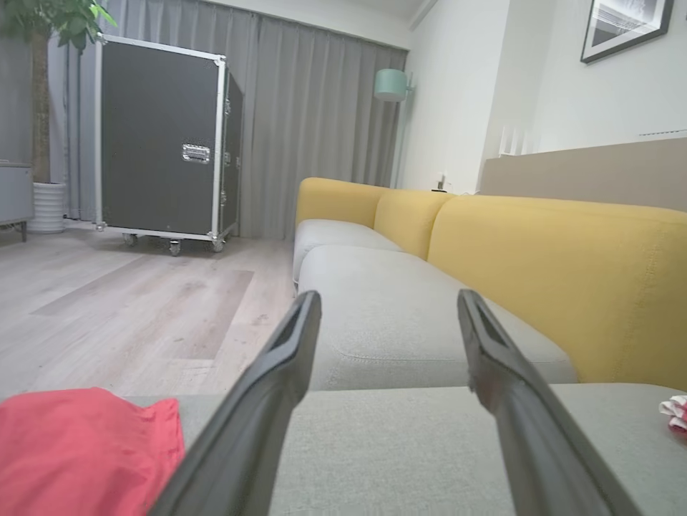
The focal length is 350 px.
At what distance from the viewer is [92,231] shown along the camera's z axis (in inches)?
115.46

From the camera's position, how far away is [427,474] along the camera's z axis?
0.289 metres

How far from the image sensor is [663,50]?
1133mm

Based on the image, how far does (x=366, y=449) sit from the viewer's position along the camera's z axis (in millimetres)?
319

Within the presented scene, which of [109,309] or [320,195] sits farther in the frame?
[320,195]

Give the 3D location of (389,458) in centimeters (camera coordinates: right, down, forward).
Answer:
(4.2, 18.3, 30.8)

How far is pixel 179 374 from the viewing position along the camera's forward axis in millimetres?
1097

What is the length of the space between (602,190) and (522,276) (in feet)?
1.534

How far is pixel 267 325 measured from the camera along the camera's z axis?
1517 mm

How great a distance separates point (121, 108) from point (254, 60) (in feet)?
4.909

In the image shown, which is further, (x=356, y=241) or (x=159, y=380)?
(x=356, y=241)

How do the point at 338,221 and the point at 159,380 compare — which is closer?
the point at 159,380

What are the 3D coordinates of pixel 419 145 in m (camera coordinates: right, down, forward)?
(0.638, -0.933, 2.898)

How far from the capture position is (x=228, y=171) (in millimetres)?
2714

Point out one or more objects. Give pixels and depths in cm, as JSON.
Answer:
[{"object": "yellow backrest", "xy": [572, 287], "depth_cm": 77.5}]

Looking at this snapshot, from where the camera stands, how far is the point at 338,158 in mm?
3585

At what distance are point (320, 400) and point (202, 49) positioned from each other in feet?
12.045

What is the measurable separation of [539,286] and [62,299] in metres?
1.833
